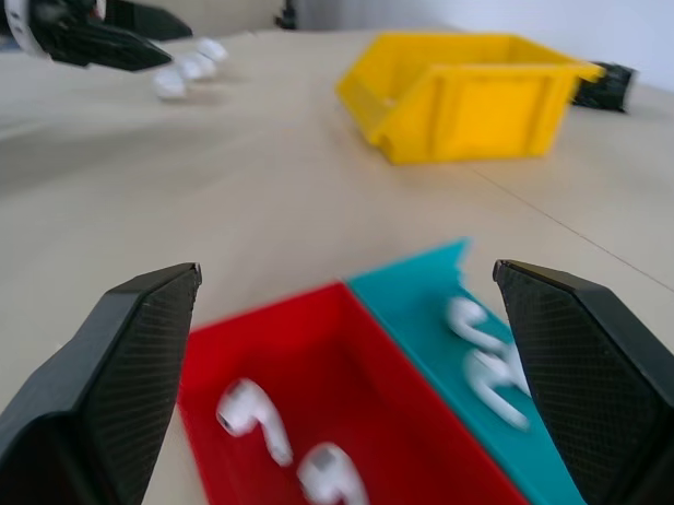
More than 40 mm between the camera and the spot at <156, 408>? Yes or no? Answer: Yes.
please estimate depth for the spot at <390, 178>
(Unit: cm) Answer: 39.7 cm.
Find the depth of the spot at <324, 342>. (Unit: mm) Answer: 226 mm.
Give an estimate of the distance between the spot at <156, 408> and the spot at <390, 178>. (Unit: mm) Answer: 345 mm.
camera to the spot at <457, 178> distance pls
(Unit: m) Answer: 0.398 m.
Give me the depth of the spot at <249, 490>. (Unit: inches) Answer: 6.7 in.
